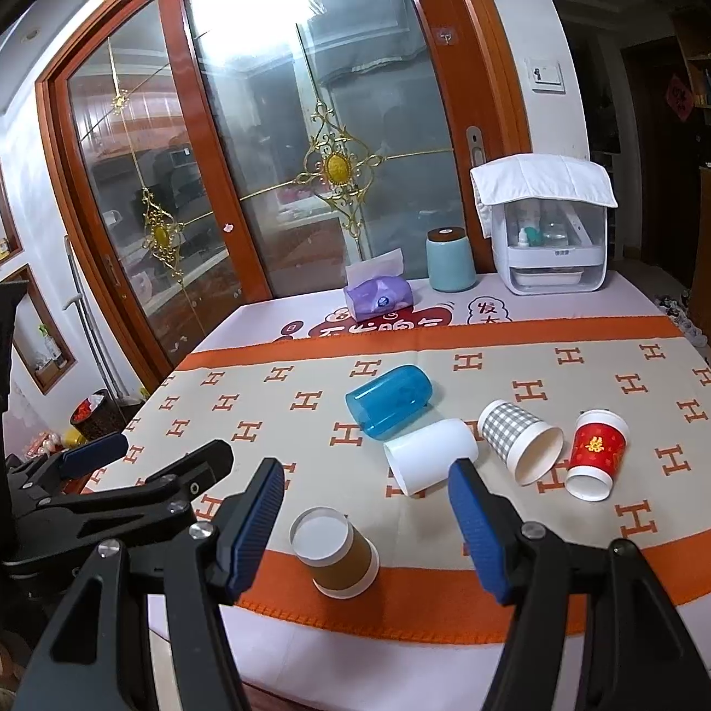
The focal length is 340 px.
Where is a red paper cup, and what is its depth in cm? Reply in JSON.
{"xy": [600, 430], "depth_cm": 27.8}
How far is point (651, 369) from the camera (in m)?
0.390
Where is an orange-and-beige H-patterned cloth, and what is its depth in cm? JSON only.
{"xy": [256, 403], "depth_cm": 56.1}
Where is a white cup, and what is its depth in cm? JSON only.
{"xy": [420, 458], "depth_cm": 33.4}
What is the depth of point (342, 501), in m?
0.370
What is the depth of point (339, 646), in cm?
23.2
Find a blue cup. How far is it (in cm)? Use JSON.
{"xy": [393, 398], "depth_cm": 42.3}
